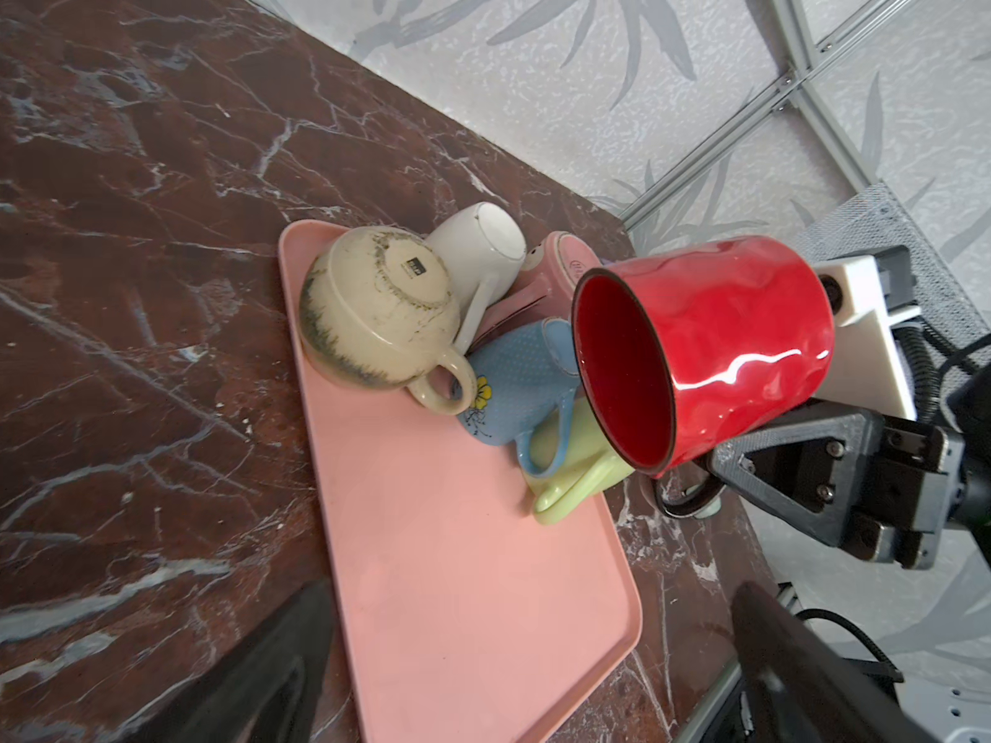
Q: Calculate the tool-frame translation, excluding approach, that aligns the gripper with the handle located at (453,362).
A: 5.5 centimetres to the left / 4.0 centimetres down
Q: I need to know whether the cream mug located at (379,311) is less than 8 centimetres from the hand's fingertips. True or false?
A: False
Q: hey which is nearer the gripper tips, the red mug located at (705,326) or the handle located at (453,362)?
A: The red mug
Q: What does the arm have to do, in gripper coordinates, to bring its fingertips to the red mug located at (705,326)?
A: 6.5 centimetres to the right / 3.2 centimetres up / 8.3 centimetres forward
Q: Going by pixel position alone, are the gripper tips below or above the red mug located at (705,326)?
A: Below
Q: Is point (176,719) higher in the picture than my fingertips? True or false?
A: False
